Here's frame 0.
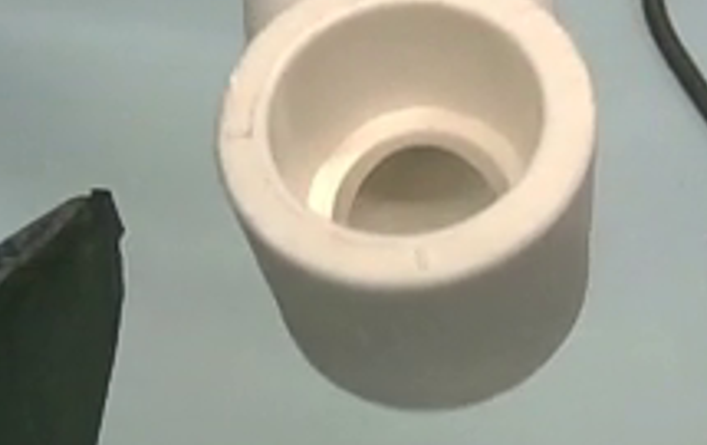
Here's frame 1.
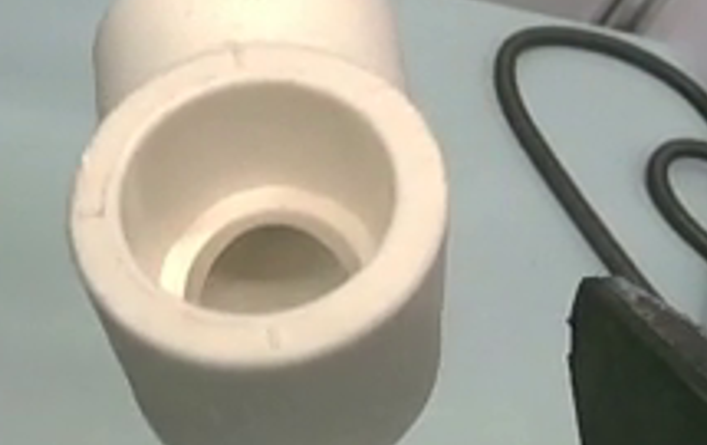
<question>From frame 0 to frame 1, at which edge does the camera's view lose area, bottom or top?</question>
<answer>bottom</answer>
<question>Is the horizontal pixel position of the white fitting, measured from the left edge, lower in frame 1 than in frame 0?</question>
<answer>yes</answer>
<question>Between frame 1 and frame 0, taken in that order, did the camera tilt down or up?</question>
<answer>down</answer>
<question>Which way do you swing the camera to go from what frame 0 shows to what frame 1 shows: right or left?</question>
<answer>right</answer>
